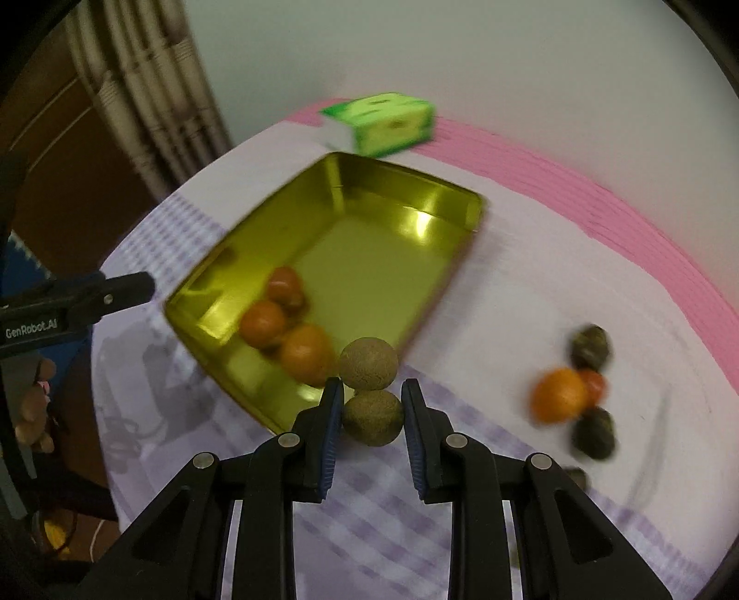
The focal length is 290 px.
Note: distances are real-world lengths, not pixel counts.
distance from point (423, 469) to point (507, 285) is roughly 20.0 cm
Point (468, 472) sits 6.3 cm from the camera.
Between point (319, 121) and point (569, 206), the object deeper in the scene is point (319, 121).
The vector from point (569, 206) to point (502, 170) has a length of 10.1 cm.
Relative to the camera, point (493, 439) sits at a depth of 16.7 cm.
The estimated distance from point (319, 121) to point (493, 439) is 54.5 cm.
